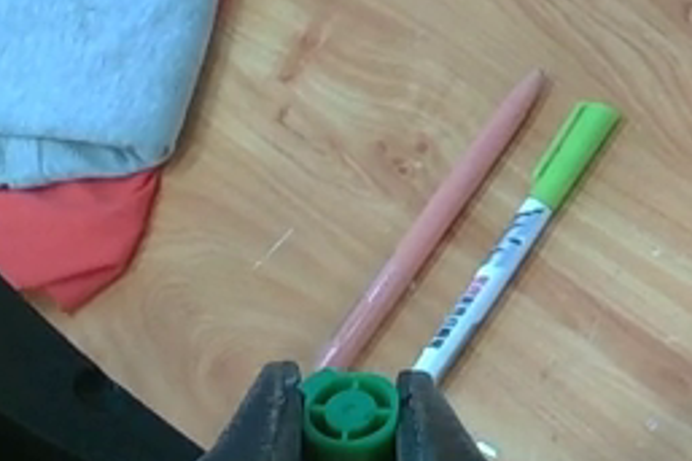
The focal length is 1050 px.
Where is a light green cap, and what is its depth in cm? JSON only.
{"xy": [593, 122], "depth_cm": 35.8}
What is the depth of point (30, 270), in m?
0.47
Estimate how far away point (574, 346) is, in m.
0.34
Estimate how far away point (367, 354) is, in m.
0.38
